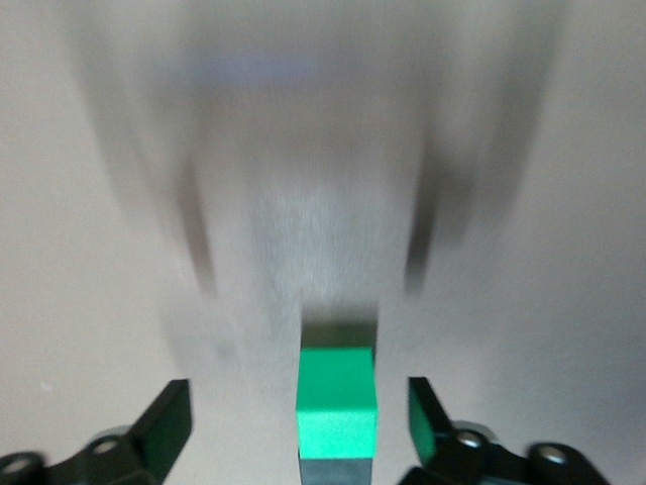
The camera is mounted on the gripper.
**Question:** Is the gripper to the left of the green cube near (337, 402) in the image?
A: No B: Yes
**Answer:** B: Yes

**Question:** Compute the depth of the green cube near (337, 402) in camera coordinates.
A: 36.2 centimeters B: 16.9 centimeters
**Answer:** B: 16.9 centimeters

